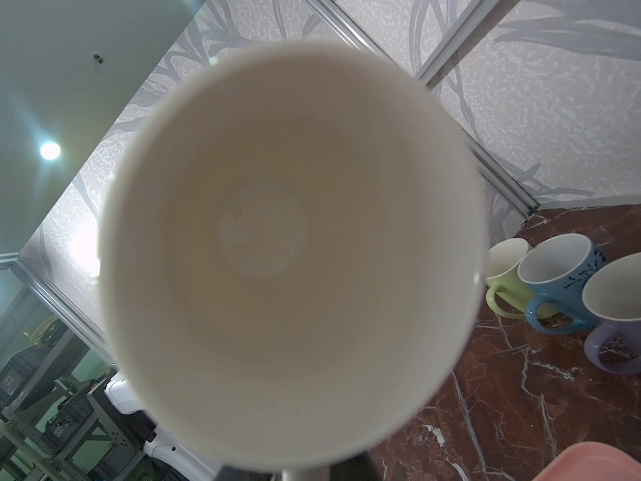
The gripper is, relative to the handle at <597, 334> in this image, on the left.
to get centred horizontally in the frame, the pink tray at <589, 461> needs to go left.
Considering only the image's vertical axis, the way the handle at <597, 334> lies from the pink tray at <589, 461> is up.
